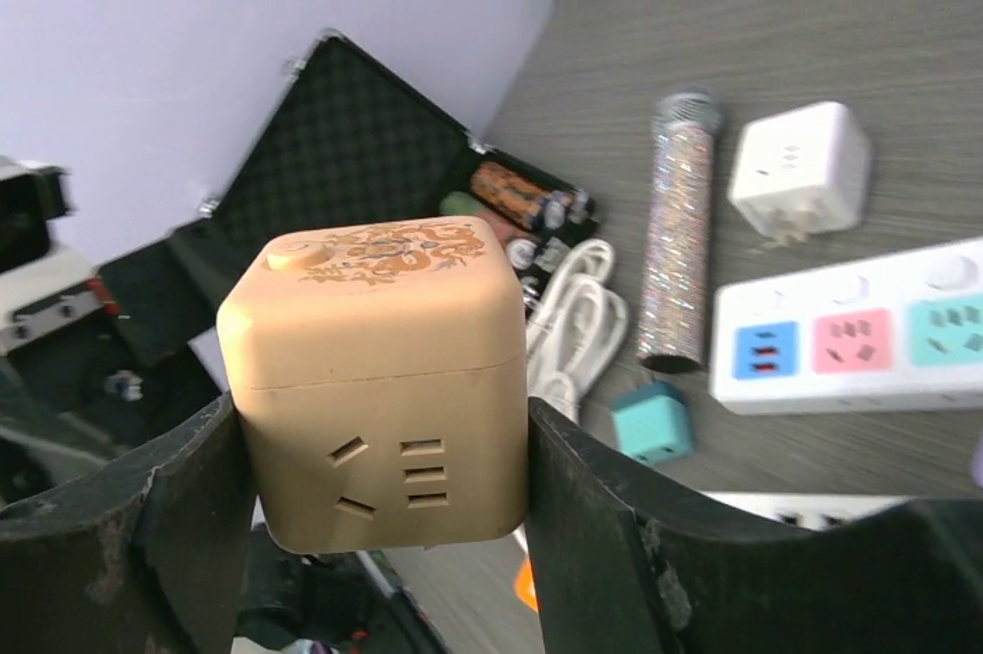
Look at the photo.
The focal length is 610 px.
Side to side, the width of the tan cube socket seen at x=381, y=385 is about 0.054 m.
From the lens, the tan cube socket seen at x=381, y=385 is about 0.109 m away.
